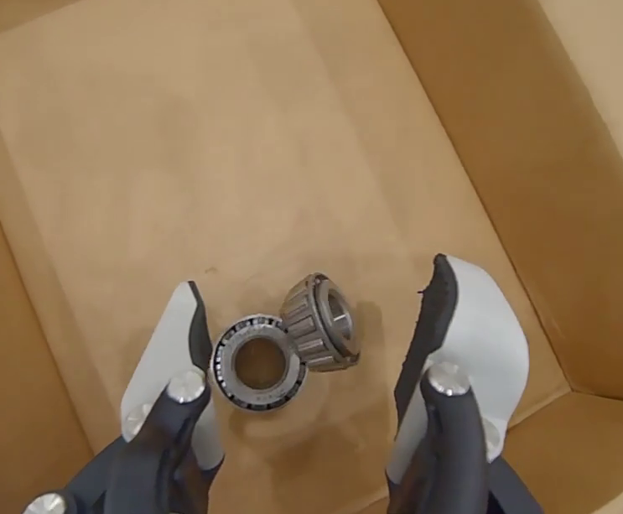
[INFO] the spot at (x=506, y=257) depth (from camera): 18 centimeters
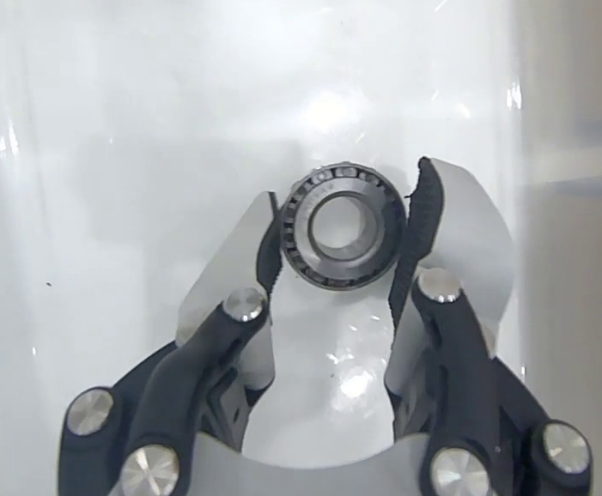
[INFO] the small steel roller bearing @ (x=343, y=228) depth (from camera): 12 centimeters
